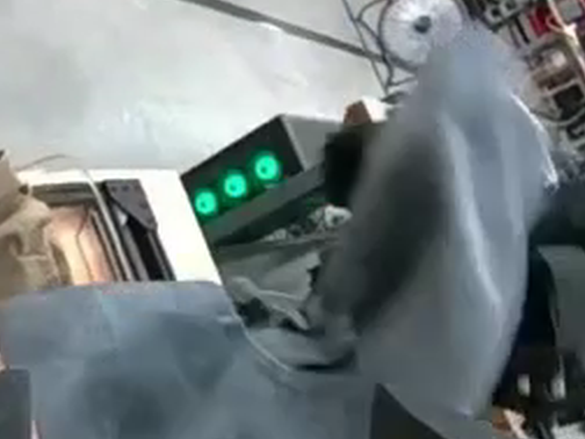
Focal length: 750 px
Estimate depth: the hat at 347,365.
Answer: ~227 millimetres
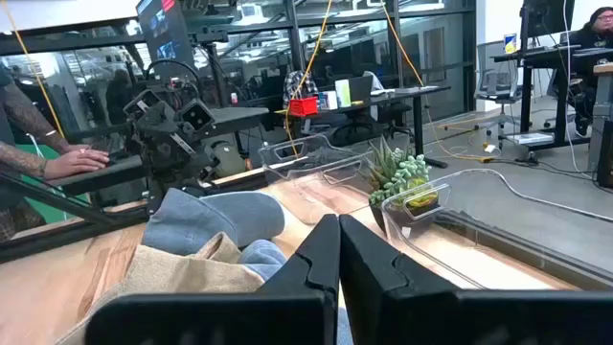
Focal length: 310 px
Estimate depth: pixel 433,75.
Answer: ~4635 millimetres
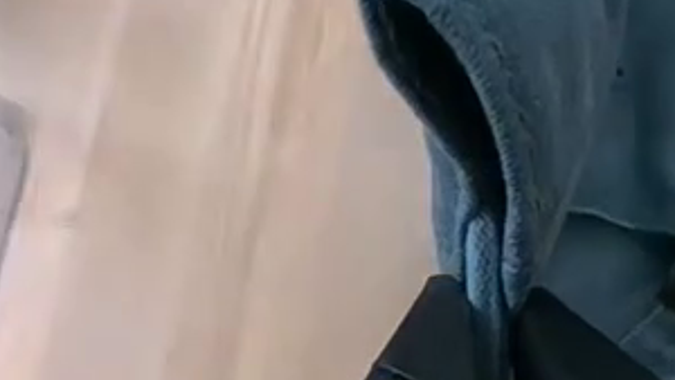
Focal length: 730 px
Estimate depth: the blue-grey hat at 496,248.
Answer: ~94 millimetres
